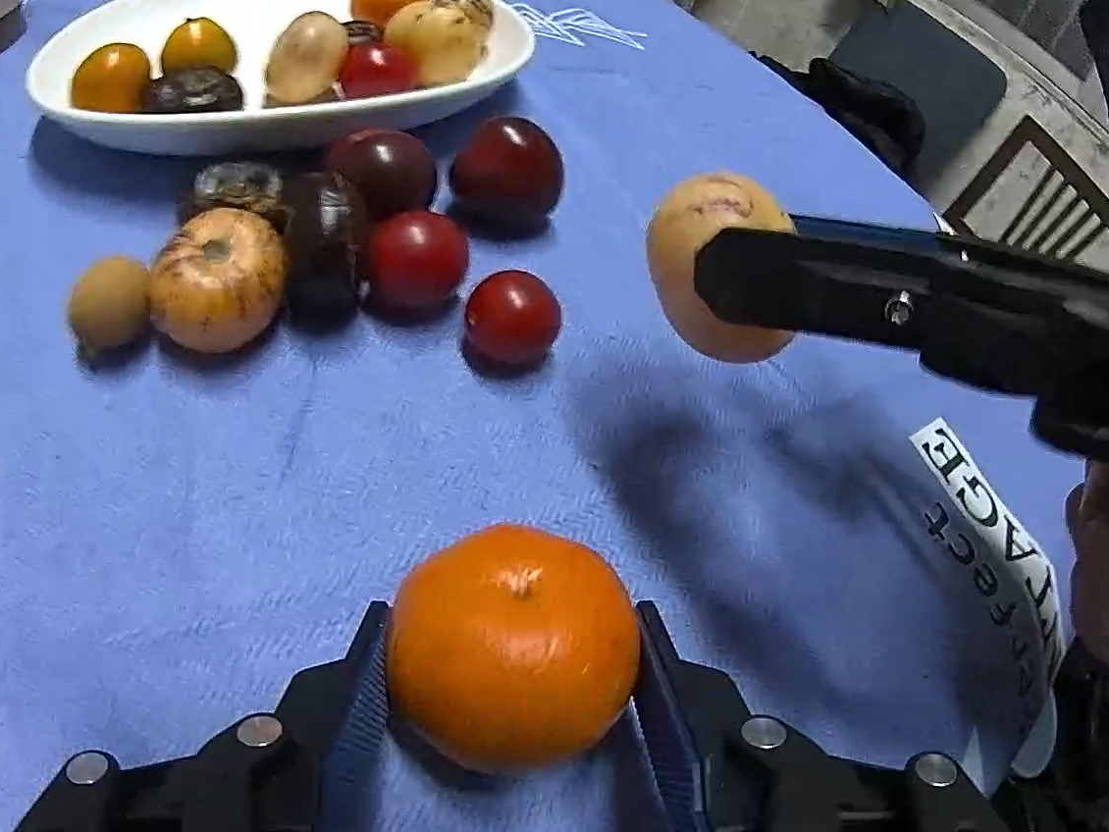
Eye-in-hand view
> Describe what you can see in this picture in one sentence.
A gripper holds an orange fruit over a blue cloth, while another black gripper holds a pale fruit nearby and more small fruits lie on the table and in a white dish.
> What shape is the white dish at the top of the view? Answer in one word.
Oval
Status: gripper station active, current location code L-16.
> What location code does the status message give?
The location code is L-16.
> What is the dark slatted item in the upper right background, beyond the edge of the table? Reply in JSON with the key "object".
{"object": "chair"}
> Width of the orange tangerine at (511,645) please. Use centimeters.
4.5 centimeters wide.
